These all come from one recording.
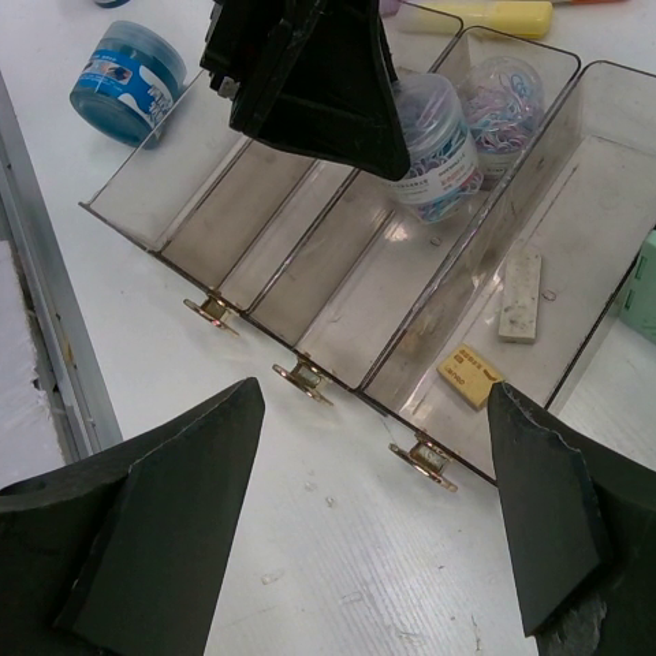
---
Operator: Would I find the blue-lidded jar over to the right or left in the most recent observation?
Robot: left
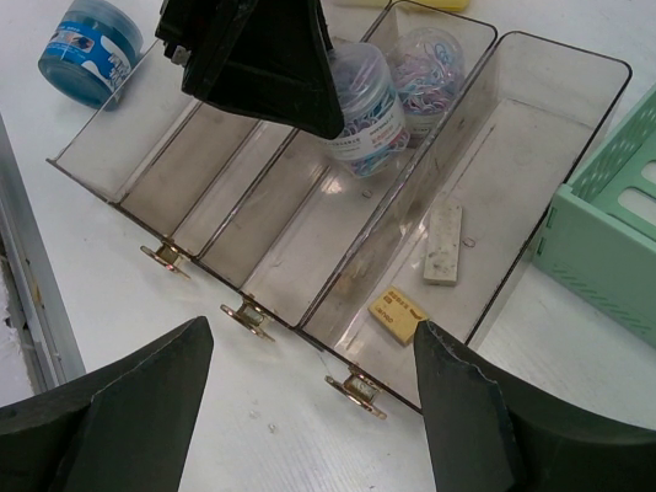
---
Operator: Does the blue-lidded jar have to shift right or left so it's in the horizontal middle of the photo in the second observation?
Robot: right
